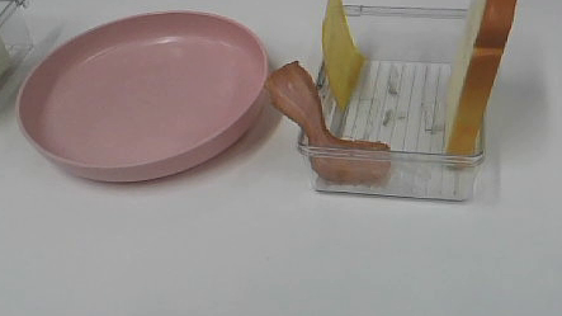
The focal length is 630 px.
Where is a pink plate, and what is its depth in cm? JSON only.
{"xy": [142, 86], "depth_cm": 56.2}
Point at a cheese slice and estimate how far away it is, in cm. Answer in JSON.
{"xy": [338, 42], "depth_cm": 52.7}
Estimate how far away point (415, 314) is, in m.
0.409
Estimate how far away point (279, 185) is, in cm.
48.8
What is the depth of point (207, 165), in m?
0.505
